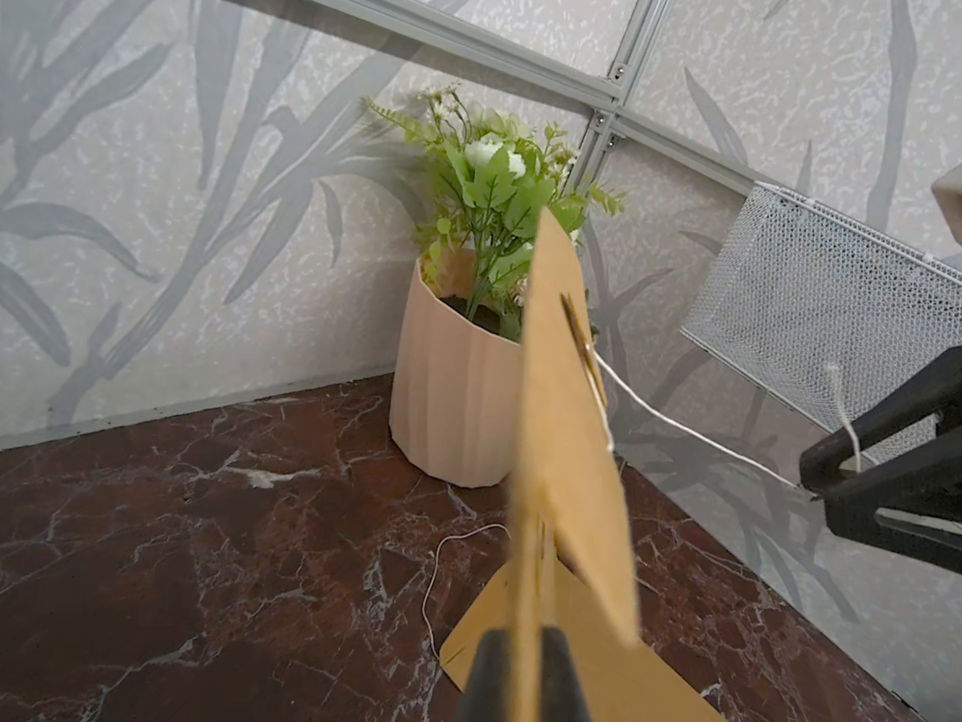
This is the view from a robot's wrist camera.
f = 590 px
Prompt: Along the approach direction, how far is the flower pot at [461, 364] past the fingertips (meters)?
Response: 0.406

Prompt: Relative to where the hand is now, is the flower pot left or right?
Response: left

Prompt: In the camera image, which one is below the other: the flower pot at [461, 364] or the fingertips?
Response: the fingertips

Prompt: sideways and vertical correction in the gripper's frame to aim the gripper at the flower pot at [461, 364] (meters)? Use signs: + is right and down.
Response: (-0.058, 0.185)

